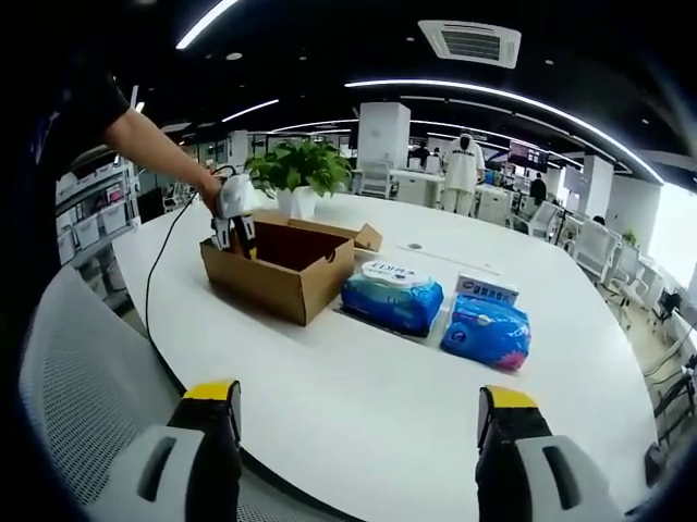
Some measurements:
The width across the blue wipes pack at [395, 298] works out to 10 cm.
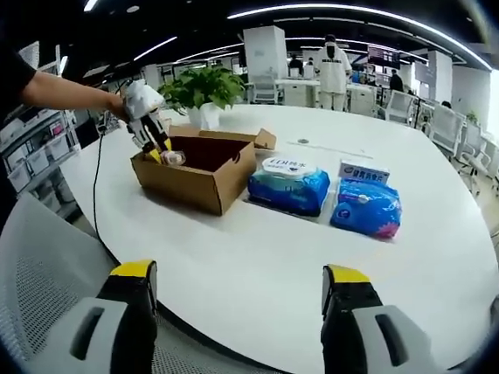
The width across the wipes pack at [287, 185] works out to 10 cm.
